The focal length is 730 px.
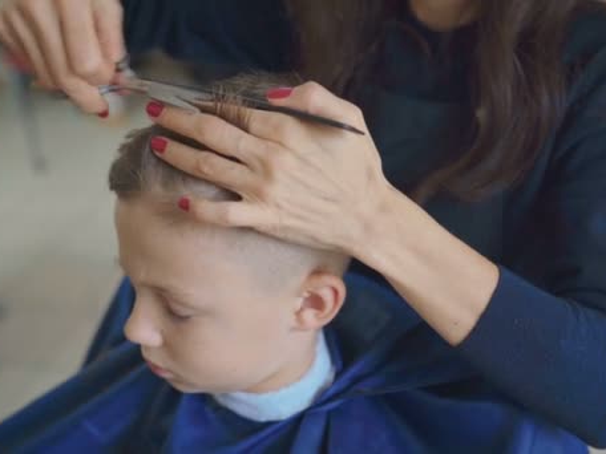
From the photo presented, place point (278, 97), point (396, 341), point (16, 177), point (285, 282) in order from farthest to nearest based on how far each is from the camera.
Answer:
point (16, 177) > point (396, 341) > point (285, 282) > point (278, 97)

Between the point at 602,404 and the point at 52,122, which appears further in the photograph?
the point at 52,122

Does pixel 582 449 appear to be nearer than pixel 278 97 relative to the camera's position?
No

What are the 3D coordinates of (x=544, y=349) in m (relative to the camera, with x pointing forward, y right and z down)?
(0.64, 0.21, 0.11)

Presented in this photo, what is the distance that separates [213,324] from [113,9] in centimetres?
35

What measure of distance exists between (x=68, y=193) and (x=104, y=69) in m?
2.22

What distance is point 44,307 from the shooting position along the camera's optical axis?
86.5 inches

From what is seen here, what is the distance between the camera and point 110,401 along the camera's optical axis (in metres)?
0.92

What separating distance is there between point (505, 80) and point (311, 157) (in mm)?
332

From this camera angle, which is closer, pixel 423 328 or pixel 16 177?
pixel 423 328

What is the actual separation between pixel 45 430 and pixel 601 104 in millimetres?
758

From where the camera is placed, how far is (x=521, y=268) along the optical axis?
0.86m

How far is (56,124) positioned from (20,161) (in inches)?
15.7

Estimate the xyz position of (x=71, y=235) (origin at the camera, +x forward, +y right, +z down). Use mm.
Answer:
(2567, -813, 30)

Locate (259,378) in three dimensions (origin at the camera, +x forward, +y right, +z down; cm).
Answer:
(78, -5, 16)

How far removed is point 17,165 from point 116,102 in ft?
1.60

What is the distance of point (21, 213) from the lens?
2.73 meters

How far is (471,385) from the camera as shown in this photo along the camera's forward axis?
79 cm

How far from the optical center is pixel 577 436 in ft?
2.30

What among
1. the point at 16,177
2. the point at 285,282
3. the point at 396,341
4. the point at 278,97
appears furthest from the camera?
the point at 16,177

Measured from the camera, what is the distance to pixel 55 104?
3.66 m

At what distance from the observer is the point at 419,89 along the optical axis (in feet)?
2.92

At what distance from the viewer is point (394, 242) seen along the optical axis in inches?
23.3
